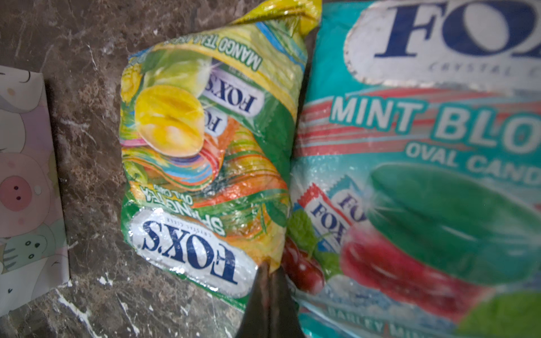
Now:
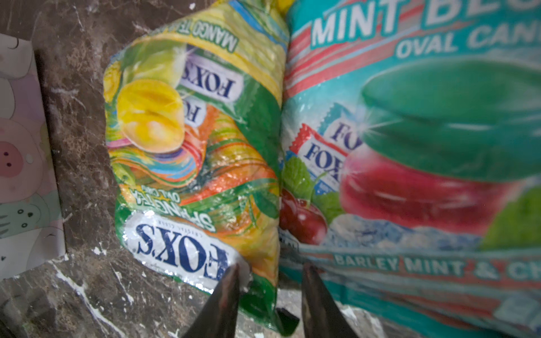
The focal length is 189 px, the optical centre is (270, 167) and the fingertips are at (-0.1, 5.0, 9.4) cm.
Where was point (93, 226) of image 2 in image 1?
[100, 256]
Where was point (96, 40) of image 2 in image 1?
[109, 80]
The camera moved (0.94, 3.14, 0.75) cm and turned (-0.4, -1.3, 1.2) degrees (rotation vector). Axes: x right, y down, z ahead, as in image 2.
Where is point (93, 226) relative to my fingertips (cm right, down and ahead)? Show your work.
In image 1: (100, 256)
Lens distortion: small
Corrected for the turn = (100, 256) rotated by (0.4, 1.3, -1.2) degrees = (110, 256)
Disparity in y = 256 - 226 = 30 px
Pixels from centre = 256 - 167 = 89 px
Depth = (focal length * move down - pixels from centre * move ahead) / disparity = (189 * 3.14 - 89 * 0.75) / 30 = (593.46 - 66.75) / 30 = 526.71 / 30 = 17.6 cm
Right of the camera ~ -16.5 cm
Down from the camera ~ 5.1 cm
From the fingertips = (right, down, depth) - fingertips = (-16.5, 5.1, 17.6) - (-0.1, 5.0, 9.4) = (-16.4, 0.1, 8.2) cm
If I closed now, would that point be between the fingertips? no
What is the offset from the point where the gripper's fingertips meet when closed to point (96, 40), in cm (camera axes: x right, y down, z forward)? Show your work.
In image 1: (109, 80)
Lens distortion: small
Corrected for the turn = (109, 80) rotated by (0.4, 1.3, -1.2) degrees = (114, 83)
Disparity in y = 83 - 40 = 43 px
Pixels from centre = 83 - 167 = -84 px
Depth = (focal length * move down - pixels from centre * move ahead) / disparity = (189 * 3.14 - (-84) * 0.75) / 43 = (593.46 - (-63)) / 43 = 656.46 / 43 = 15.3 cm
Right of the camera ~ -14.1 cm
Down from the camera ~ -9.6 cm
From the fingertips = (right, down, depth) - fingertips = (-14.1, -9.6, 15.3) - (-0.1, 5.0, 9.4) = (-14.0, -14.6, 5.9) cm
If I closed now, would that point be between the fingertips? no
